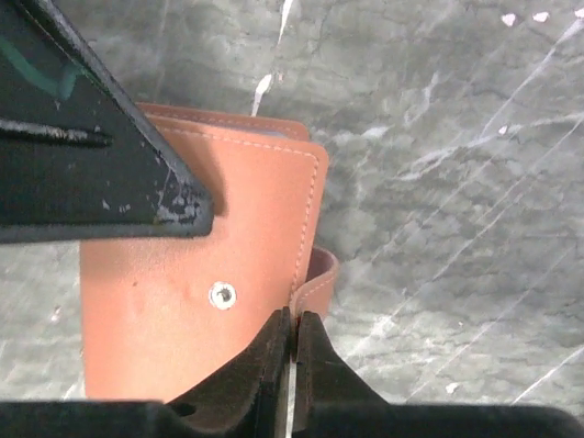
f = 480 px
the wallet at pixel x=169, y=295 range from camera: 154 millimetres
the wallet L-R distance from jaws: left: 41 millimetres
